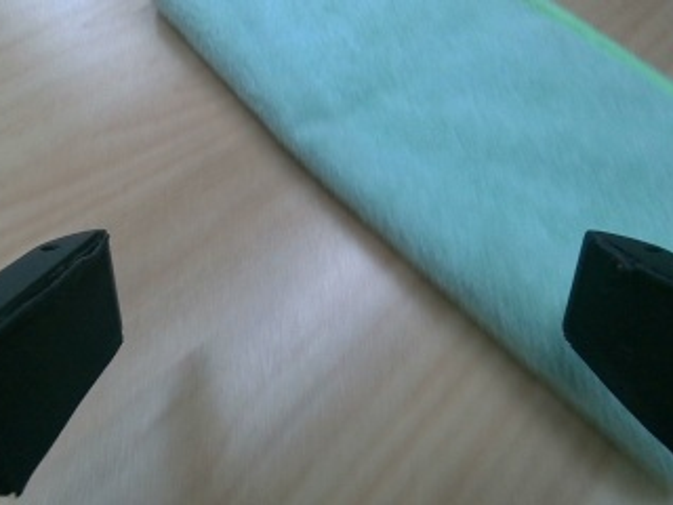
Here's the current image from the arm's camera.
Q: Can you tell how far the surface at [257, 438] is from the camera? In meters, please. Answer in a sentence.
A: The estimated depth of the surface at [257, 438] from the camera is 0.117 meters.
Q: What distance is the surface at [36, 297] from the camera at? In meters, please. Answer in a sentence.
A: From the viewpoint of this photo, the surface at [36, 297] is 0.061 meters away.
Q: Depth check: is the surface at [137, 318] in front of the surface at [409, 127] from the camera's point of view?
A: yes
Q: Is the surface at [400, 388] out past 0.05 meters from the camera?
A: yes
